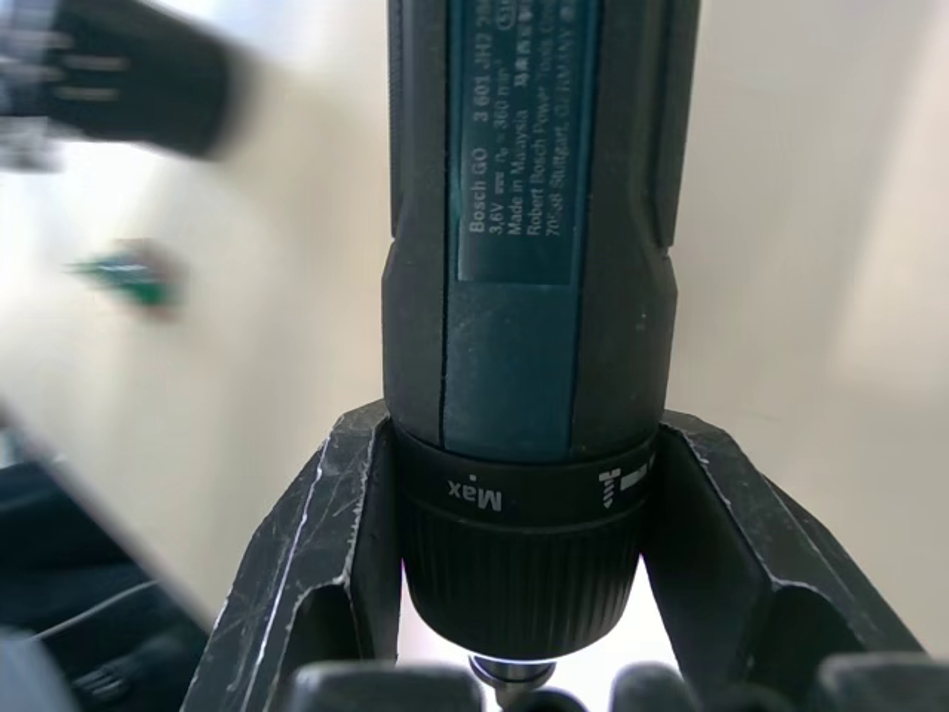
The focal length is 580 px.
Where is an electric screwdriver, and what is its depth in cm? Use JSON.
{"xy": [541, 110], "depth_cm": 5.9}
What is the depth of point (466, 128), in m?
0.061
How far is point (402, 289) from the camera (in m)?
0.069
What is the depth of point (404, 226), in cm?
6.7
